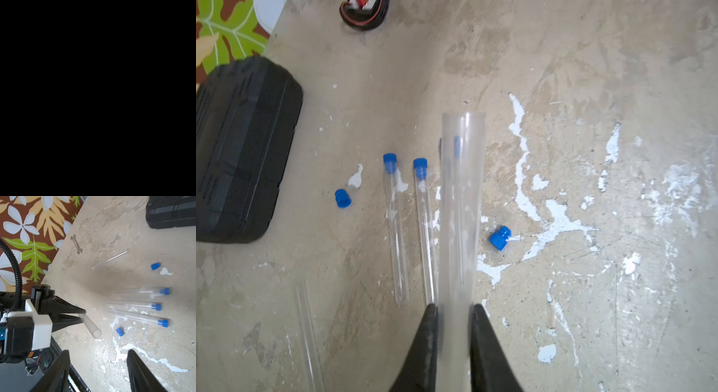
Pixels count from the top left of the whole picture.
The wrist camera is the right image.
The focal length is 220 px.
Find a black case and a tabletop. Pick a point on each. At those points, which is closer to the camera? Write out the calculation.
Black case: at (226, 149), depth ≈ 27.3 cm
Tabletop: at (616, 85), depth ≈ 22.8 cm
Comparison: 22.8 < 27.3
Answer: tabletop
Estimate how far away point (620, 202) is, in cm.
20.0
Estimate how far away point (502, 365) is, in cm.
5.9
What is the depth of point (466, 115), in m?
0.264
